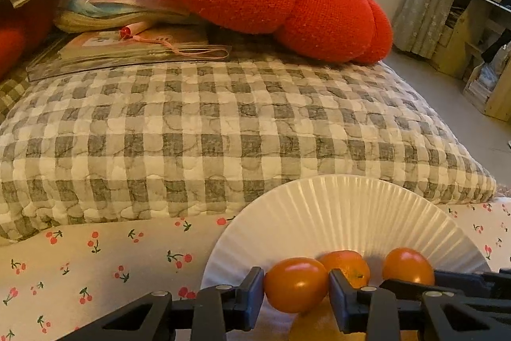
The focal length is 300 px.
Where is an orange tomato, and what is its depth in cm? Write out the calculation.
Location: (296, 284)
Endpoints: (295, 257), (295, 313)
Span in the image = 313 - 257 = 56 px
Physical span ~ 2.8 cm
Depth = focal length * physical span / span in the image = 300 * 2.8 / 56 = 15.0 cm
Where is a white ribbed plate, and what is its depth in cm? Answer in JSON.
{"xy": [316, 216], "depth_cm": 20.9}
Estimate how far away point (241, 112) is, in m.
0.228
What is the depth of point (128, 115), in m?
0.197
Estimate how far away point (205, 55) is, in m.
0.277
